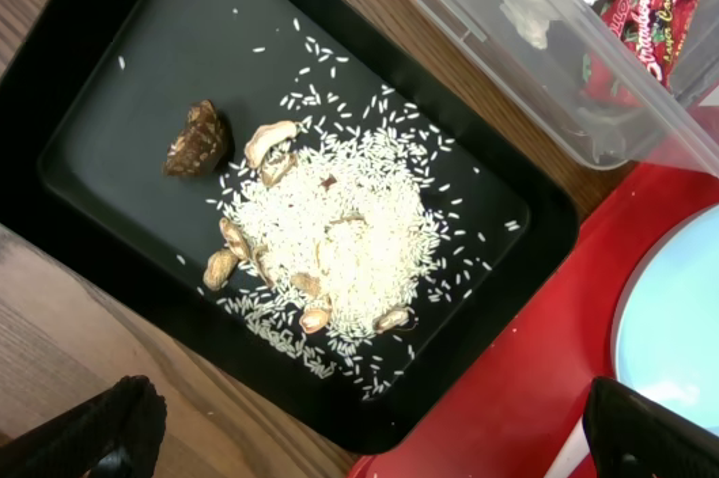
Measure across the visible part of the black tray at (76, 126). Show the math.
True size ≈ 27.4 cm
Opposite edges: (36, 23), (501, 330)
Size in the image = √((501 − 36)² + (330 − 23)²) = 557 px
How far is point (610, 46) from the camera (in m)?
0.151
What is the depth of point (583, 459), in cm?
30.3
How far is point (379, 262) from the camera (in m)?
0.263
